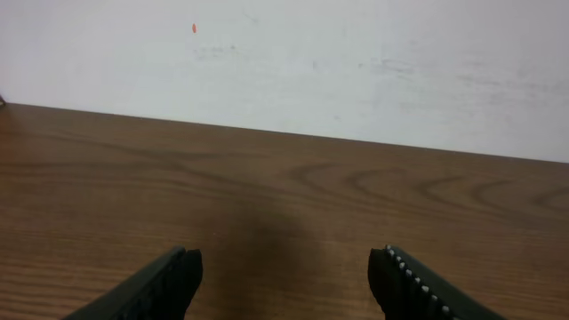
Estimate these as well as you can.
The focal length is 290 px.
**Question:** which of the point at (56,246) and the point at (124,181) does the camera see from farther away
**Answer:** The point at (124,181)

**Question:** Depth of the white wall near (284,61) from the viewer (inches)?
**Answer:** Roughly 18 in

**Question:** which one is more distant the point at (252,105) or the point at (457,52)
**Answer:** The point at (252,105)

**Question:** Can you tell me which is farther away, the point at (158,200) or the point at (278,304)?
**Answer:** The point at (158,200)

